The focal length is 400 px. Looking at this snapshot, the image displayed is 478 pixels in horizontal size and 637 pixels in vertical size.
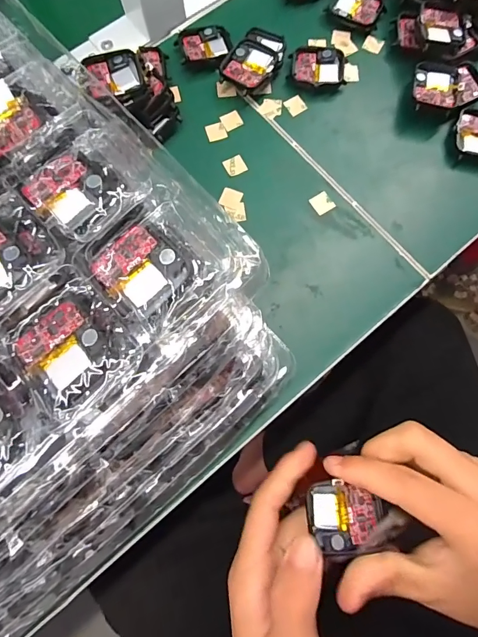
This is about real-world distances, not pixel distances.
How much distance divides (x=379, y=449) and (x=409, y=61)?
30.6 centimetres

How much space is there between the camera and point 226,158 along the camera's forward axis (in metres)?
0.306

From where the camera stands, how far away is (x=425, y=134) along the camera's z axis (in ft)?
1.045

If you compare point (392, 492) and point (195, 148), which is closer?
point (392, 492)

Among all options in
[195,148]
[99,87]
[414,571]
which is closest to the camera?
[414,571]

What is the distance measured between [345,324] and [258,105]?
7.59 inches

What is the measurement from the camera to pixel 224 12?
332mm

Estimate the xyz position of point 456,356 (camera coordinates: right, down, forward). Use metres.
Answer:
(0.307, 0.048, 0.573)

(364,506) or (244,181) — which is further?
(244,181)

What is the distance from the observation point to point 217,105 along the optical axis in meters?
0.314

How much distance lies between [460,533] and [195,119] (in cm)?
32.5

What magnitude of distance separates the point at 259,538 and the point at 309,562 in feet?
0.118

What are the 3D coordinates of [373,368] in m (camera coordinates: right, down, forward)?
(0.198, 0.068, 0.601)

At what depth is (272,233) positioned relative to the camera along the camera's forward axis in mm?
296

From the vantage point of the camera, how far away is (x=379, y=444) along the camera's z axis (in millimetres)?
248

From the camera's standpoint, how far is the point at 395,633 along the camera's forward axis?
0.326m

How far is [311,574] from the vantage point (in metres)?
0.209

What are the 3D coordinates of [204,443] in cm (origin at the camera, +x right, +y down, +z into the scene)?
(-2.0, 7.0, 23.7)

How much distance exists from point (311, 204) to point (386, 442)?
17.1 cm

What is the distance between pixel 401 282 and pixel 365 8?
24.7 cm

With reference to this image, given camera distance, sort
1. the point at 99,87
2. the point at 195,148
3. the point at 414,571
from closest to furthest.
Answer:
1. the point at 414,571
2. the point at 99,87
3. the point at 195,148

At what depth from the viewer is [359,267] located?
0.949ft
